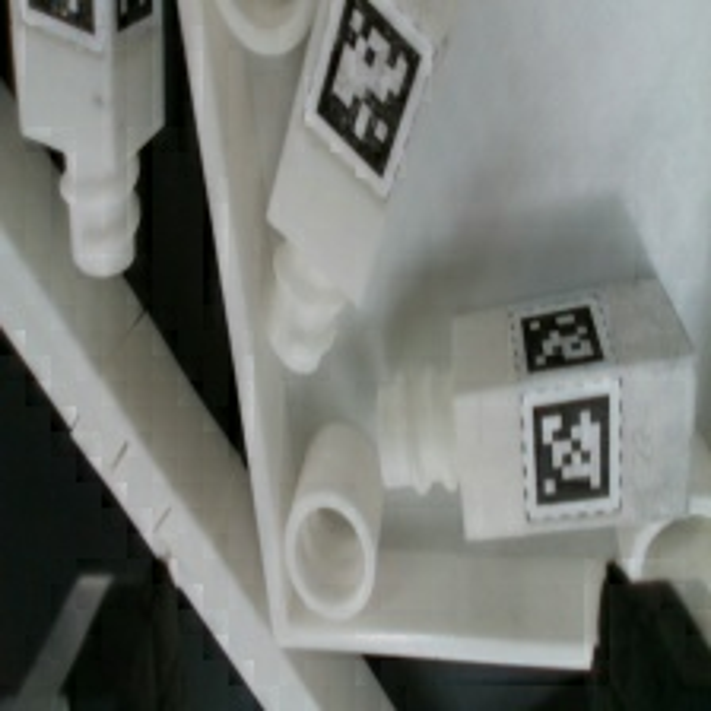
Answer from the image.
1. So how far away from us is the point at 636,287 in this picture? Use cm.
15.4 cm.
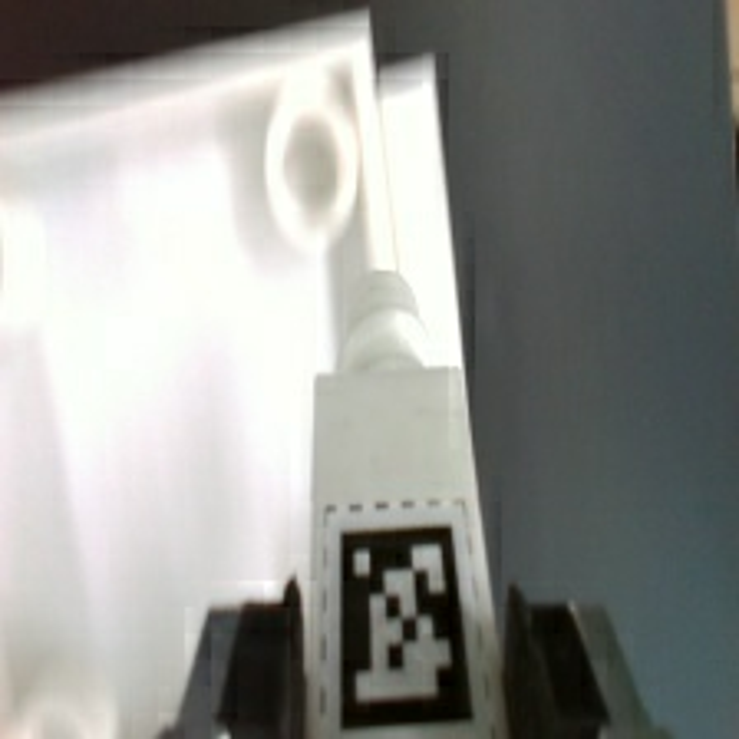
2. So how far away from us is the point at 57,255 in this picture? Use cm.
19.5 cm.
